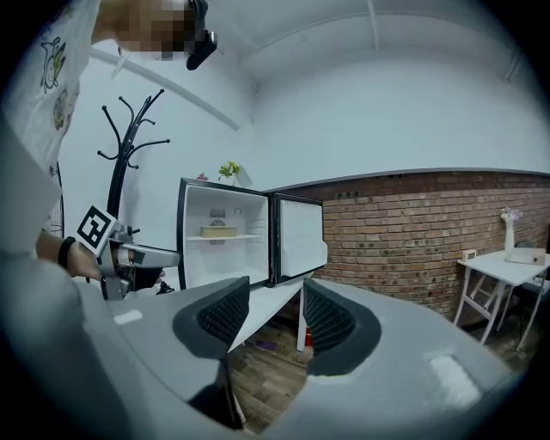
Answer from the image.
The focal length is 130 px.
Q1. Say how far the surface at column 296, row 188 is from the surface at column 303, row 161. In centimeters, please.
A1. 26.0 centimeters

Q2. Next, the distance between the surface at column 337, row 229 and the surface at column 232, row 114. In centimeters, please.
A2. 147.5 centimeters

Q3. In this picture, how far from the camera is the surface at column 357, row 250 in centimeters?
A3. 89.1 centimeters

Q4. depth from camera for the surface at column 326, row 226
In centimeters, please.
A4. 103.0 centimeters

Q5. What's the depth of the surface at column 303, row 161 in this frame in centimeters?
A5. 102.7 centimeters

